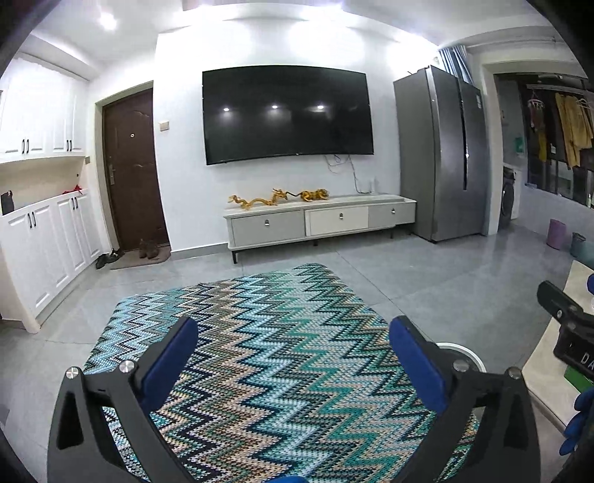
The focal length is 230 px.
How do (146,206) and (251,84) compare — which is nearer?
(251,84)

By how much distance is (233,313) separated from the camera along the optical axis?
1.497 ft

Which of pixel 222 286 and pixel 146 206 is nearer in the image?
pixel 222 286

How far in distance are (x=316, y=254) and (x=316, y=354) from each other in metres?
1.592

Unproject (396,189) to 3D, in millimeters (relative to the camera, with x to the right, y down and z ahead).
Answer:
(1136, -673, 2284)

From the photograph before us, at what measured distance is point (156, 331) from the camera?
392 mm

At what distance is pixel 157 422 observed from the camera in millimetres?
200

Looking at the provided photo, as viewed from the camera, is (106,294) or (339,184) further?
(339,184)

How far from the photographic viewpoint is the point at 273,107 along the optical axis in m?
1.678

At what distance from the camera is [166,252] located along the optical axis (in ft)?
7.212

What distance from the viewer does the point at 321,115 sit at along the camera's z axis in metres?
1.791

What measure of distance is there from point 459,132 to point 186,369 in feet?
8.327

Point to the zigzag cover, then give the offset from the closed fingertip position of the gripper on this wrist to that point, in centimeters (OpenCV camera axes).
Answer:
(275, 346), offset (-3.1, 12.6, 22.8)

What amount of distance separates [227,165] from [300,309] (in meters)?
1.724

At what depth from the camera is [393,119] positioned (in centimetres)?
200.0

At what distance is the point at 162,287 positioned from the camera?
5.053 ft

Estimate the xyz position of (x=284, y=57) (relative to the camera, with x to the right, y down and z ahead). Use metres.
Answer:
(-0.091, -1.792, 1.553)

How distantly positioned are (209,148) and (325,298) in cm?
171.5
